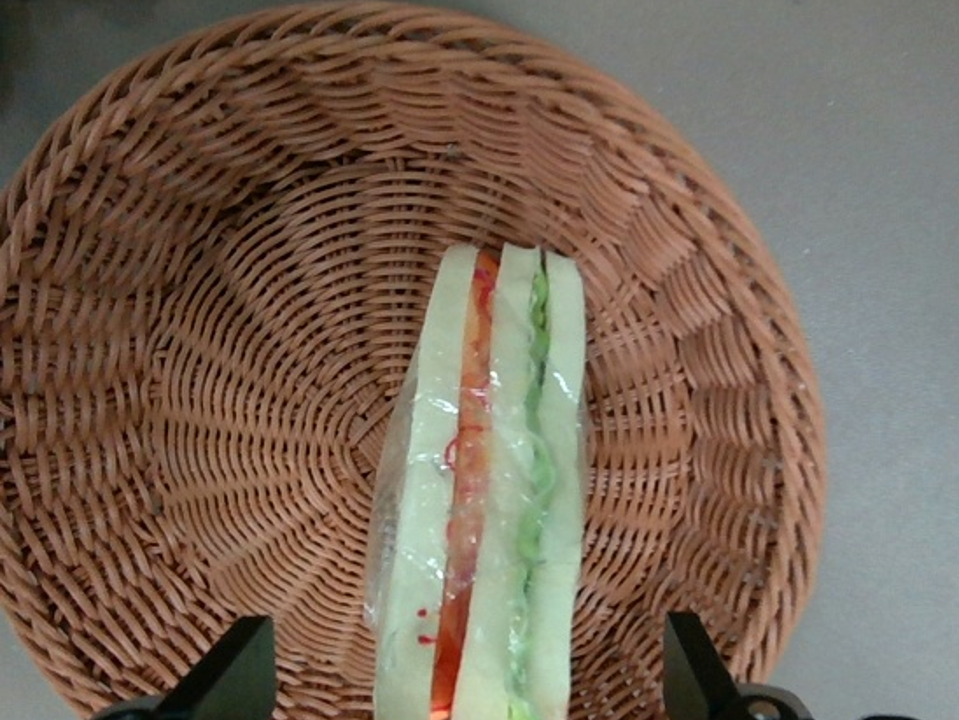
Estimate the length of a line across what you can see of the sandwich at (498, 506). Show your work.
Physical span ≈ 5.3 cm
Edges: (392, 501), (582, 510)
Apparent span = sqrt((582 - 392)^2 + (510 - 501)^2) = 190 px
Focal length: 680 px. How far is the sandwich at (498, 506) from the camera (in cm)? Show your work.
Depth = focal length * physical span / apparent span = 680 * 5.3 / 190 = 19.0 cm
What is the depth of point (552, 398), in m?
0.20
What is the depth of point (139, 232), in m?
0.24
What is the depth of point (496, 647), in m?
0.17
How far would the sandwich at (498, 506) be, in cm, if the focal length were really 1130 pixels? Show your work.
Depth = focal length * physical span / apparent span = 1130 * 5.3 / 190 = 31.5 cm
